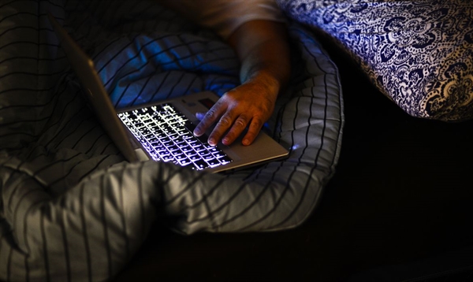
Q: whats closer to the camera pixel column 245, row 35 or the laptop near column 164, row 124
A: the laptop near column 164, row 124
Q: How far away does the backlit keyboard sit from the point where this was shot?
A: 107.0 cm
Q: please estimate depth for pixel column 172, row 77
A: 120.5 cm
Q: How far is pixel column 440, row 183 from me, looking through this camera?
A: 103.4 cm
